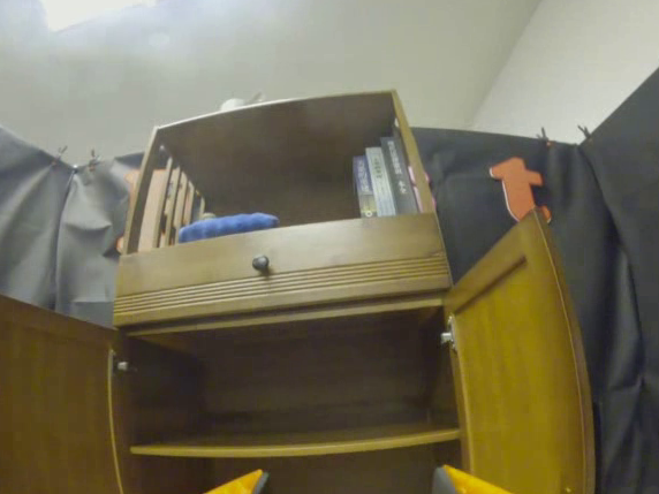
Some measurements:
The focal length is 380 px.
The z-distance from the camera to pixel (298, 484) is 698 millimetres.
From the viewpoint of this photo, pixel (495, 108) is 2240 millimetres away.
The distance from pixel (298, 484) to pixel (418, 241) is 685 millimetres.
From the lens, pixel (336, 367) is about 829 millimetres away.
